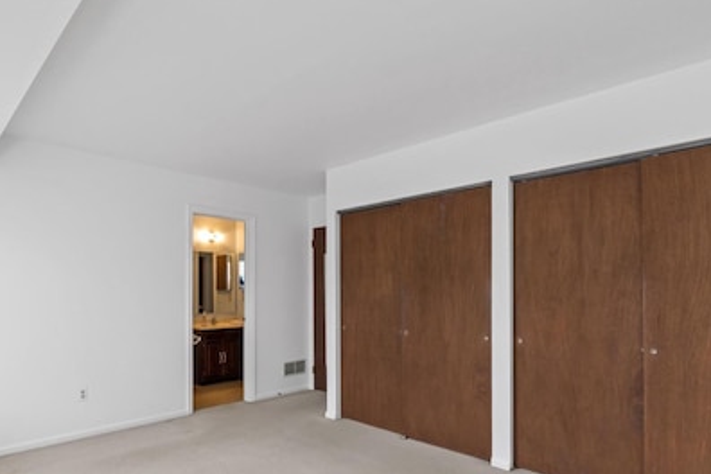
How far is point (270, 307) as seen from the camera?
5407mm

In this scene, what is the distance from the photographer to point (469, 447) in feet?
12.0

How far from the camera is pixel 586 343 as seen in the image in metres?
3.20

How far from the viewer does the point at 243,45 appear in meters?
2.41

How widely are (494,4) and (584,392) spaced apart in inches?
94.1

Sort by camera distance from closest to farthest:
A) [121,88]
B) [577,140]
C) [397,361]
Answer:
1. [121,88]
2. [577,140]
3. [397,361]

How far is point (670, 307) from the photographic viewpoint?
9.51 feet

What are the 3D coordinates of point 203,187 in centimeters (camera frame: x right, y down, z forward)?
(-163, -51, 491)

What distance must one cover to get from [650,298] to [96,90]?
3550 millimetres

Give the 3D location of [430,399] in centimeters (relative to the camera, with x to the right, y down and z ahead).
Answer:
(60, 138, 393)

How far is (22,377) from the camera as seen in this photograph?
344cm

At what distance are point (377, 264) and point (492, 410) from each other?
5.21ft

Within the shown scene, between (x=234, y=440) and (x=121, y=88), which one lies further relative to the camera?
(x=234, y=440)

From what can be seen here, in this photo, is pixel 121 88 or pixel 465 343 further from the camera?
pixel 465 343

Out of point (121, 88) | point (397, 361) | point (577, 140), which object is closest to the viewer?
point (121, 88)

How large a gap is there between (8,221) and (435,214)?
3.46m

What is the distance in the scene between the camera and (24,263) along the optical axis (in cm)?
356

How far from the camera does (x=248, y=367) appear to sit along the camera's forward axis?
514cm

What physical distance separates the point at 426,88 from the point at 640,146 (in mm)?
1296

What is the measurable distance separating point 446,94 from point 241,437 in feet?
10.2

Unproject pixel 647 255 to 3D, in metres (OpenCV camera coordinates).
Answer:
(1.69, 0.13, 3.01)

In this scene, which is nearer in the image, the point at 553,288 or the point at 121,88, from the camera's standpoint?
the point at 121,88

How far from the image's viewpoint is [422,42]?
250cm
